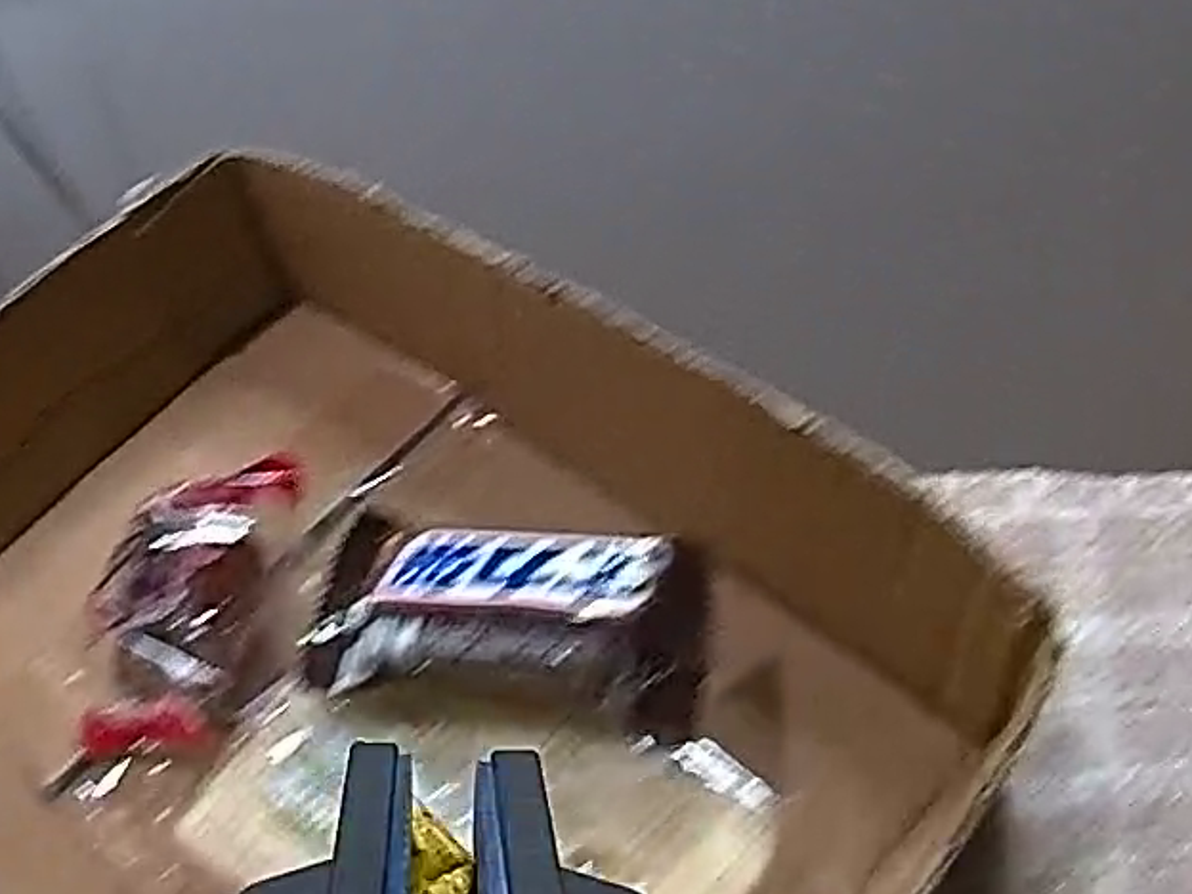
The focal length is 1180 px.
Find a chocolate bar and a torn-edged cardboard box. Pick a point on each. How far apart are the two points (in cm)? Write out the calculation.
Chocolate bar: pixel (562, 617), depth ~ 21.1 cm
Torn-edged cardboard box: pixel (264, 308), depth ~ 36.2 cm
Gap across the image ~ 10.9 cm
Depth gap = 36.2 - 21.1 = 15.1 cm
Total distance = sqrt(gap across the image**2 + depth gap**2) = sqrt(10.9**2 + 15.1**2) = 18.6 cm
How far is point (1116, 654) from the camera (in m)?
0.240
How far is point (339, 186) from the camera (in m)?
0.300
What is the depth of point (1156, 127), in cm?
57.1
